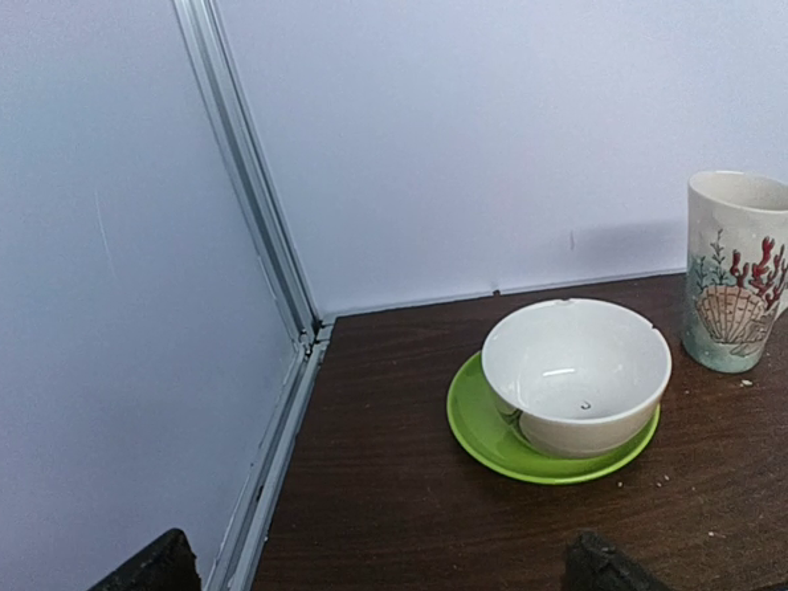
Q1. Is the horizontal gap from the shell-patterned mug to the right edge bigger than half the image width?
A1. no

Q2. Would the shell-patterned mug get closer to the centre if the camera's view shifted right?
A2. yes

